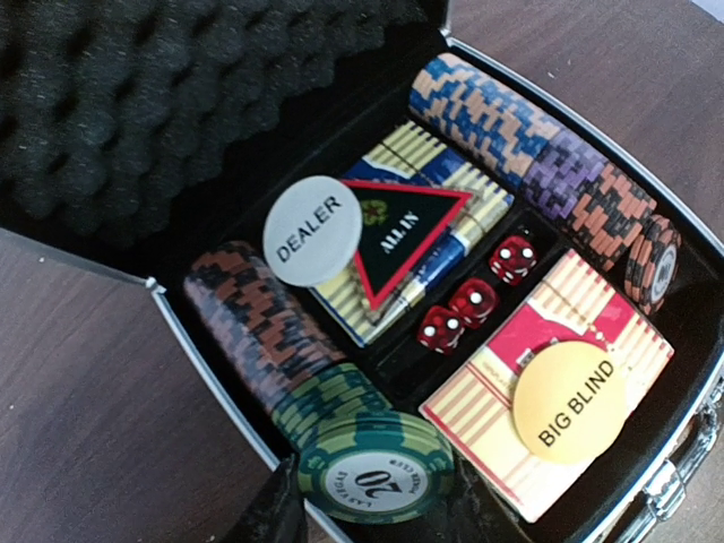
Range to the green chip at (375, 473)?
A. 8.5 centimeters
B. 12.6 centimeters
A.
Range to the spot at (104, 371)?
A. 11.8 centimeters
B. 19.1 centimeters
B.
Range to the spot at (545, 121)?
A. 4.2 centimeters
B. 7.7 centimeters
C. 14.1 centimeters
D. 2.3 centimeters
C.
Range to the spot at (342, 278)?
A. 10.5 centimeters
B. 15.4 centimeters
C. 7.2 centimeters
B.
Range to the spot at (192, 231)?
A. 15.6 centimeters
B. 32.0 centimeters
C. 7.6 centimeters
A.
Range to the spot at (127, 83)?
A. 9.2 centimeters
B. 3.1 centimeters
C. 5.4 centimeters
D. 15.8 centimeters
A.
